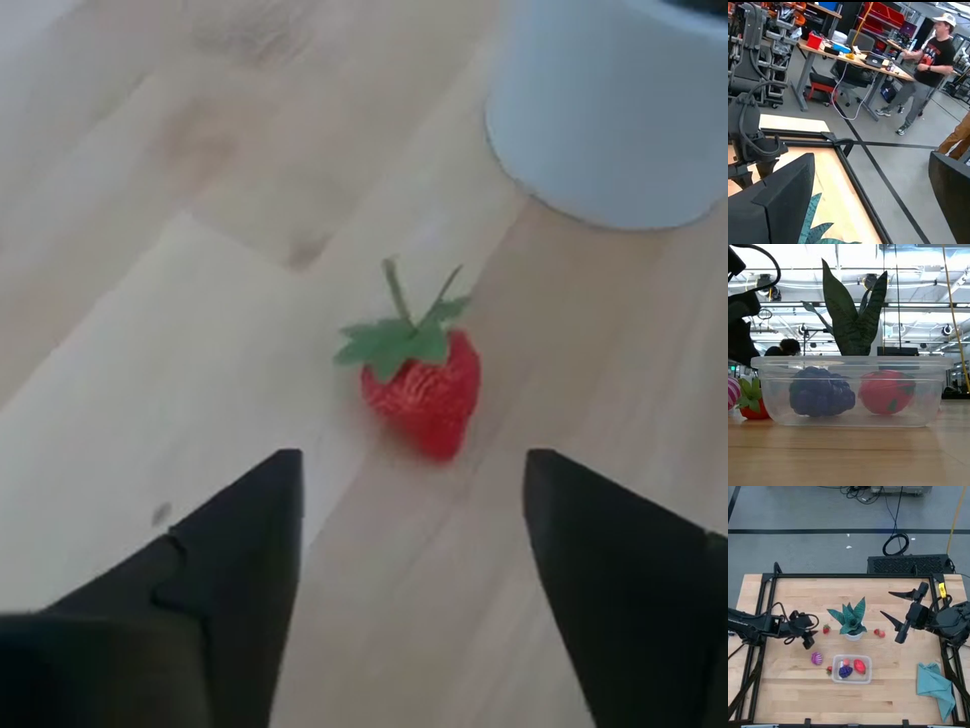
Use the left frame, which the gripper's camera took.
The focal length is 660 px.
Q: Distance from the small red strawberry @ (x=419, y=389) to the spot at (x=376, y=600)? Reply in plain English.
A: Approximately 2.2 in.
Q: Which would the camera see as farther away: the small red strawberry @ (x=419, y=389) or the spot at (x=520, y=51)? Reply in plain English.
A: That's the spot at (x=520, y=51).
Q: Which one is closer to the lens, the spot at (x=446, y=600) or the spot at (x=470, y=243), in this image? Reply in plain English.
A: Looks like the spot at (x=446, y=600).
